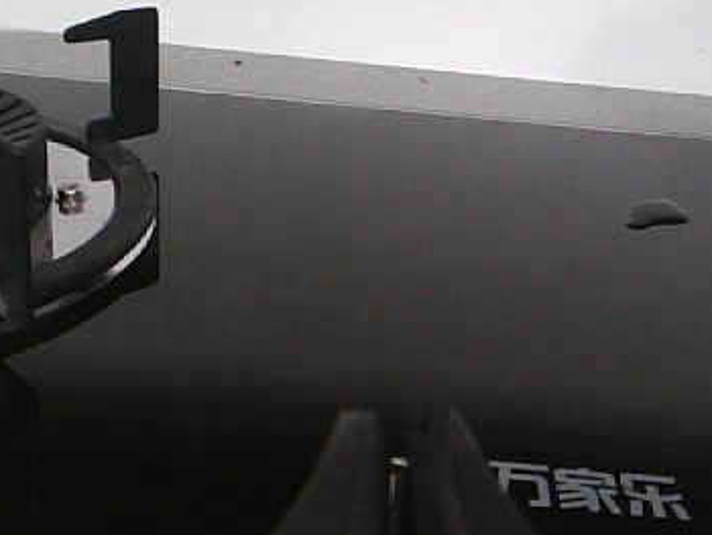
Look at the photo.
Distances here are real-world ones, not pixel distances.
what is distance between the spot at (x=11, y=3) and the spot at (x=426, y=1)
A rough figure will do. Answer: About 223 mm
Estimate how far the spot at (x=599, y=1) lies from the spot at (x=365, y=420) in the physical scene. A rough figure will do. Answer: About 470 mm
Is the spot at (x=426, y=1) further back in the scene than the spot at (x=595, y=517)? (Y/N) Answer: Y
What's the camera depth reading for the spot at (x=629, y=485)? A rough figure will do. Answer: About 242 mm
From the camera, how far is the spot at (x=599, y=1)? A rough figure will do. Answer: About 531 mm
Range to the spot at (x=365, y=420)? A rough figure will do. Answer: About 109 mm
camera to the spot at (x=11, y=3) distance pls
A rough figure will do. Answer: About 544 mm
